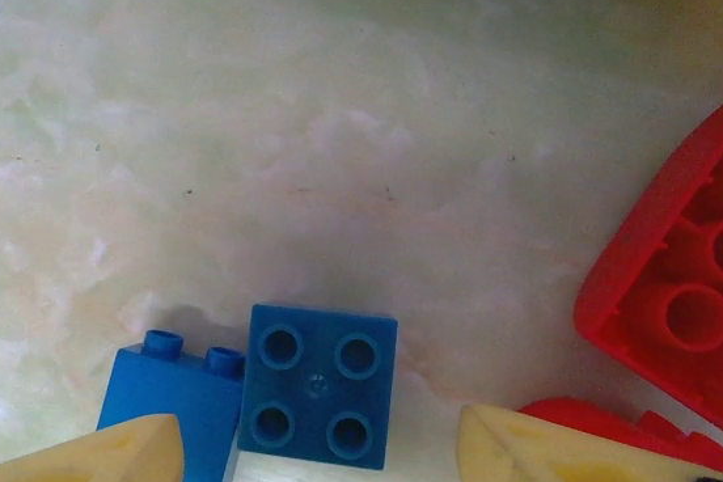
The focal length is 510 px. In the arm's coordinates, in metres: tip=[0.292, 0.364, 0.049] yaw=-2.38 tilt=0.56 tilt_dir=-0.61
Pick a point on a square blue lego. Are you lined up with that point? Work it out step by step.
Square blue lego: at (318, 383)
Spot straight below the gripper: (326, 415)
Gap right in the image ≈ -0.002 m
Gap up in the image ≈ 0.007 m
Image right, in the arm's axes = (cos(yaw), sin(yaw)) = (cos(-2.38), sin(-2.38)) = (-0.724, -0.690)
Image up, in the arm's axes = (-sin(yaw), cos(yaw)) = (0.690, -0.724)
Move = gap right · image right + gap up · image up = -0.002 · (-0.724, -0.690) + 0.007 · (0.690, -0.724) = (0.006, -0.004) m
Goal = tip + move = (0.292, 0.364) + (0.006, -0.004) = (0.298, 0.360) m
Length of the move = √(0.006² + (-0.004)²) = 0.007 m
Lined up (within 0.02 m)? 0.007 < 0.02, so yes
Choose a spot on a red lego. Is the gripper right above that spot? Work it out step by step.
Red lego: at (659, 286)
Spot straight below the gripper: (326, 415)
Gap right in the image ≈ 0.069 m
Gap up in the image ≈ 0.026 m
Image right, in the arm's axes = (cos(yaw), sin(yaw)) = (cos(-2.38), sin(-2.38)) = (-0.724, -0.690)
Image up, in the arm's axes = (-sin(yaw), cos(yaw)) = (0.690, -0.724)
Move = gap right · image right + gap up · image up = 0.069 · (-0.724, -0.690) + 0.026 · (0.690, -0.724) = (-0.032, -0.066) m
Goal = tip + move = (0.292, 0.364) + (-0.032, -0.066) = (0.260, 0.298) m
Length of the move = √((-0.032)² + (-0.066)²) = 0.073 m
Lined up (within 0.02 m)? 0.073 ≥ 0.02, so no
